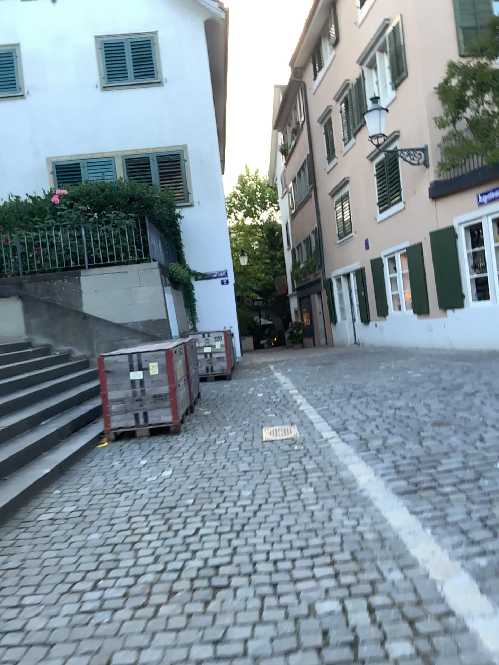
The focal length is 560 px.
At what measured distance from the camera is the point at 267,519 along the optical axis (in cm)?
341

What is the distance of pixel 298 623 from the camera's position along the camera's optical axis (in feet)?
7.45

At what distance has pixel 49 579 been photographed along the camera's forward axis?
9.36 feet

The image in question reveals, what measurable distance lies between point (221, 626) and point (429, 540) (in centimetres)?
120

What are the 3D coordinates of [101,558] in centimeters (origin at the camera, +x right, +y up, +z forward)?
(-81, -128, 306)

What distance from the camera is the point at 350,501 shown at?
356 centimetres

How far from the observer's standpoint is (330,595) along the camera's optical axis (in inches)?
97.2

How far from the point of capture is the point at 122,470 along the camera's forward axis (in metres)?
4.70

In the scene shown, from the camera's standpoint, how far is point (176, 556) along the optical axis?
3.01 metres

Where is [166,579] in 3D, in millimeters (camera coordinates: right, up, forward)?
(-406, -1260, 2752)

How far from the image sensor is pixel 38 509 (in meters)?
3.89

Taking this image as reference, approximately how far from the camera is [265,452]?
16.1 ft

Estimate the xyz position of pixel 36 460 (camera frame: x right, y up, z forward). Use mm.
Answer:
(-1799, -1143, 4711)

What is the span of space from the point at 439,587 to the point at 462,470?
1572mm
